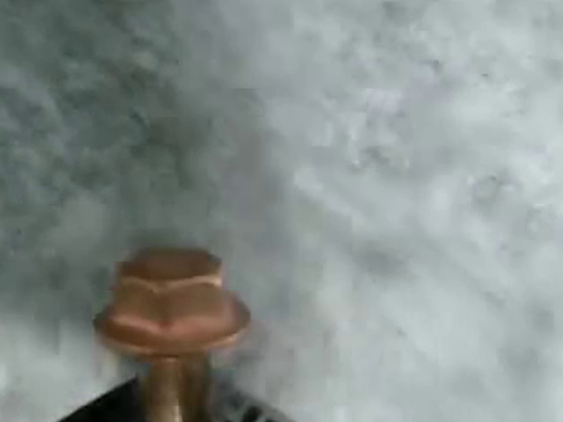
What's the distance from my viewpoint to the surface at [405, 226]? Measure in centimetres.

Around 14.9 centimetres

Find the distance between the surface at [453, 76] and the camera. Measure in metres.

Around 0.148 metres

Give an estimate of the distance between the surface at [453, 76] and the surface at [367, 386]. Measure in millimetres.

Around 57 millimetres

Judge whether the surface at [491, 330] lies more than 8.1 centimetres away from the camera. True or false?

True

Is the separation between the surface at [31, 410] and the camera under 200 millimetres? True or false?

True

